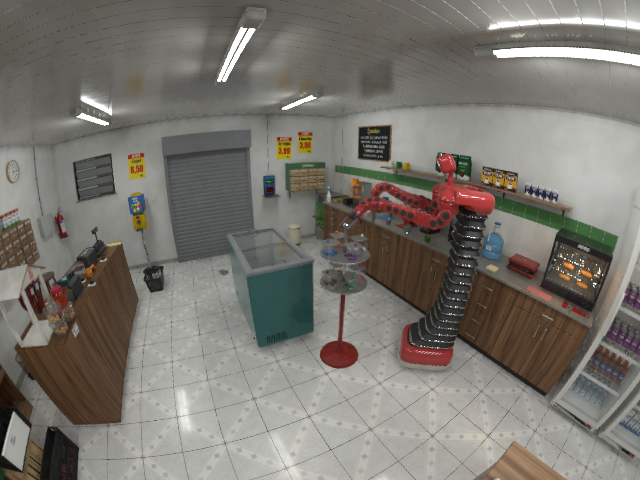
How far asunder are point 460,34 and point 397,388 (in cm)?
250.5

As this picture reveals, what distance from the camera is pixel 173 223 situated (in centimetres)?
387.2

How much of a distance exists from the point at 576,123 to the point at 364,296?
3.17 m

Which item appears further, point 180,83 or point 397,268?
point 397,268

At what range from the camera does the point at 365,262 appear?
367.6 centimetres

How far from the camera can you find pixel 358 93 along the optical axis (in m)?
2.53

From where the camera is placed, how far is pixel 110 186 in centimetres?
321.8

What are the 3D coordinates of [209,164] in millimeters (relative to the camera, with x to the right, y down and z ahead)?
(-1873, -1280, 3926)

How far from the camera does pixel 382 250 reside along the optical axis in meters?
3.23

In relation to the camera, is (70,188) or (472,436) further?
(70,188)

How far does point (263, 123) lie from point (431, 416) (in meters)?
4.73

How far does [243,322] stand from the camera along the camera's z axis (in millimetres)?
2728

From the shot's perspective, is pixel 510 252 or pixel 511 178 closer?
pixel 511 178

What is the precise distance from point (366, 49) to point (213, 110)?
110.99 inches

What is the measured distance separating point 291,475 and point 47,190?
492.9cm

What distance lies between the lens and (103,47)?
2.194 feet

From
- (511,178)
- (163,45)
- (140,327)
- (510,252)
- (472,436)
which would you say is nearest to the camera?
(163,45)

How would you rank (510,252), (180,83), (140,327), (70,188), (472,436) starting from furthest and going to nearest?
(70,188) → (140,327) → (510,252) → (180,83) → (472,436)

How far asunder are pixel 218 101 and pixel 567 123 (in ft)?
12.38

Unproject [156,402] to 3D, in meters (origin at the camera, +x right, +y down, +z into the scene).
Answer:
(-1.394, 1.385, 1.551)

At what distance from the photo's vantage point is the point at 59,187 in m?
2.65

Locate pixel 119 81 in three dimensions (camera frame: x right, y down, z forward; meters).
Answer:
(-1.454, -1.150, 1.189)

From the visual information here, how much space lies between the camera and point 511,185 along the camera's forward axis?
1.92m
